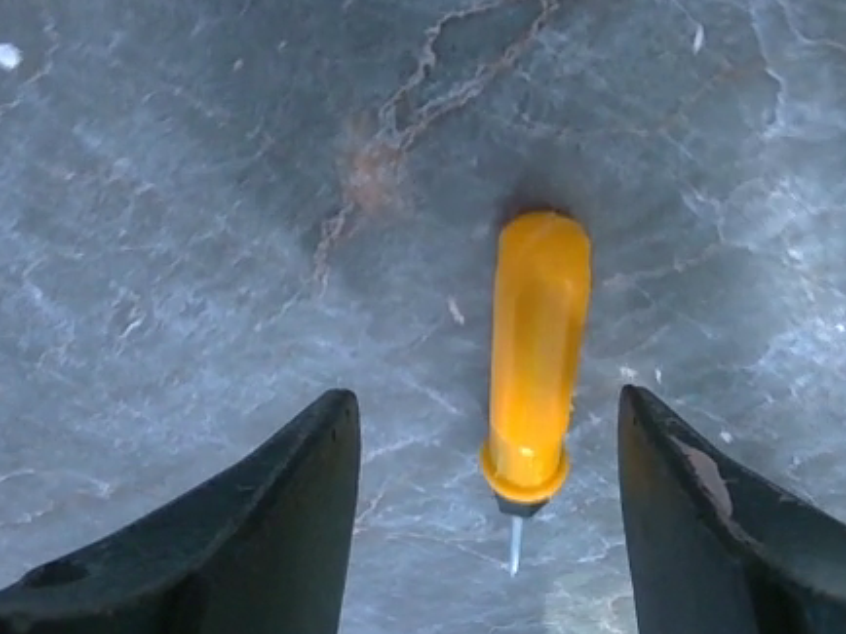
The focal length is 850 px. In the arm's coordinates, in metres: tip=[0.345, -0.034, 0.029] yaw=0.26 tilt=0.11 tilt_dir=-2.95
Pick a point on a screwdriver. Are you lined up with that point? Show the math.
Screwdriver: pixel (542, 258)
Where the gripper would land: (489, 374)
Offset right in the image ≈ 0.008 m
Offset up in the image ≈ 0.028 m
Image right, in the arm's axes = (cos(yaw), sin(yaw)) = (cos(0.26), sin(0.26)) = (0.966, 0.257)
Image up, in the arm's axes = (-sin(yaw), cos(yaw)) = (-0.257, 0.966)
Move = offset right · image right + offset up · image up = 0.008 · (0.966, 0.257) + 0.028 · (-0.257, 0.966) = (0.001, 0.029) m
Target = tip + move = (0.345, -0.034) + (0.001, 0.029) = (0.346, -0.005) m
Length of the move = √(0.001² + 0.029²) = 0.029 m
Lined up (within 0.02 m)? 0.029 ≥ 0.02, so no
